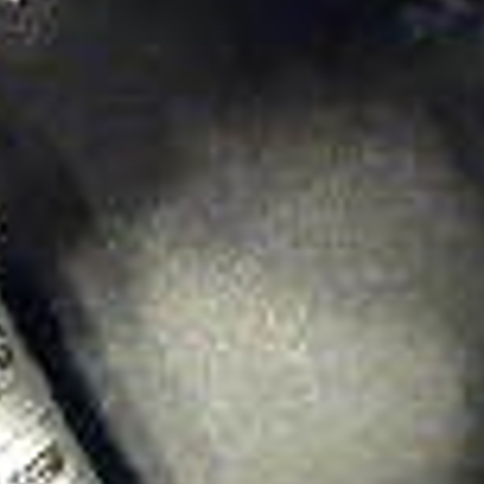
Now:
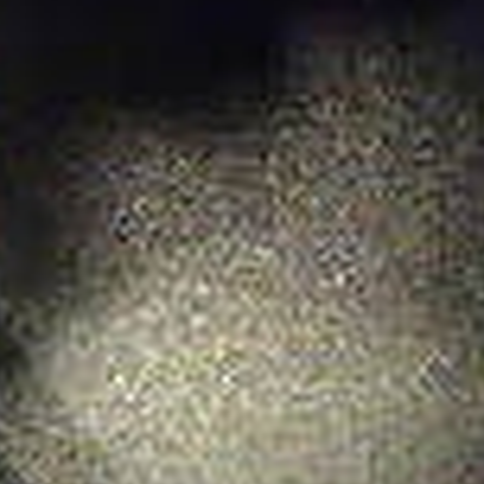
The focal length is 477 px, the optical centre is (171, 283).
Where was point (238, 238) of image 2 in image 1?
[275, 264]
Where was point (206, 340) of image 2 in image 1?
[251, 316]
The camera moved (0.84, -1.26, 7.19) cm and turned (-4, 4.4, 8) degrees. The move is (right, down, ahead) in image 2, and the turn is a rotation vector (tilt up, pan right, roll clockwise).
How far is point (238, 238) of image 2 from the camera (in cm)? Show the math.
Match in image 1: (275, 264)
Lens distortion: small
Corrected for the turn = (275, 264) rotated by (4, -4.4, -8) degrees = (232, 219)
Shift in y = 219 - 238 = -19 px
Pixels from centre = 219 - 283 = -64 px
Depth = (focal length * move down - pixels from centre * move ahead) / shift = (477 * (-1.26) - (-64) * 7.19) / (-19) = (-601.02 - (-460.16)) / (-19) = -140.86 / (-19) = 7.4 cm
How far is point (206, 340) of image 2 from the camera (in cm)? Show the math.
Match in image 1: (251, 316)
Lens distortion: small
Corrected for the turn = (251, 316) rotated by (4, -4.4, -8) degrees = (215, 274)
Shift in y = 274 - 340 = -66 px
Pixels from centre = 274 - 283 = -9 px
Depth = (focal length * move down - pixels from centre * move ahead) / shift = (477 * (-1.26) - (-9) * 7.19) / (-66) = (-601.02 - (-64.71)) / (-66) = -536.31 / (-66) = 8.1 cm
